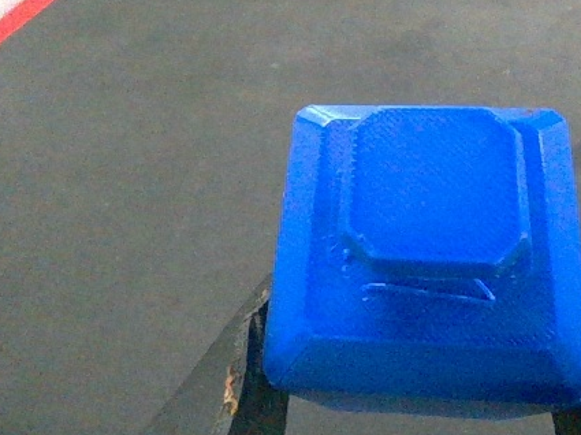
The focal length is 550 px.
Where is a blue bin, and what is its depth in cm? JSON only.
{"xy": [429, 292], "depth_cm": 7.1}
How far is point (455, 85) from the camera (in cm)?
65.6
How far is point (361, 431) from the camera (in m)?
0.351
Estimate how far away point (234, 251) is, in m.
0.457
